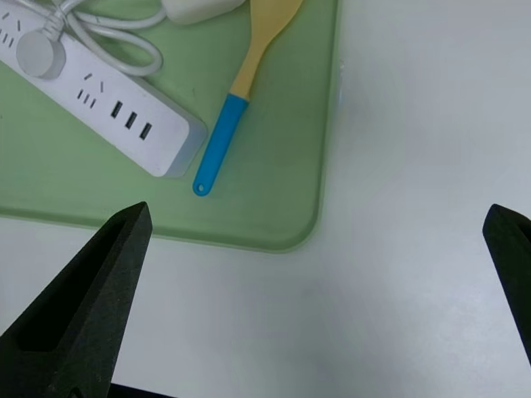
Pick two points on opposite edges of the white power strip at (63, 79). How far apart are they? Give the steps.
Real size ≈ 4.7 cm
Opposite edges: (51, 98), (86, 48)
Apparent size = √((86 - 51)² + (98 - 48)²) = 61 px
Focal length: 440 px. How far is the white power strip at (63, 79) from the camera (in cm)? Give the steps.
Depth = focal length × real size / apparent size = 440 × 4.7 / 61 = 33.9 cm
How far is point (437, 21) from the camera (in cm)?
29.1
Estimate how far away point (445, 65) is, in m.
0.294
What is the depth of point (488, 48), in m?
0.286
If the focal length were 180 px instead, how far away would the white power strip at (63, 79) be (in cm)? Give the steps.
Depth = focal length × real size / apparent size = 180 × 4.7 / 61 = 13.9 cm
